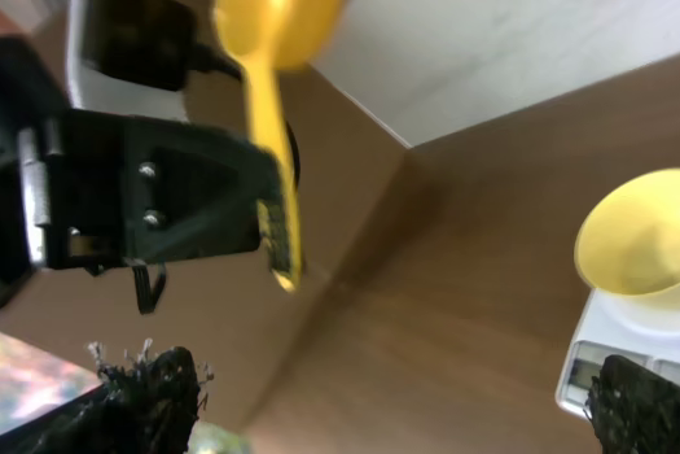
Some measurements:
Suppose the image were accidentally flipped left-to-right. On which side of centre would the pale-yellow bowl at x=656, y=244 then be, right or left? left
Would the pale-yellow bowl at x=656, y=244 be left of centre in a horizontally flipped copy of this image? yes
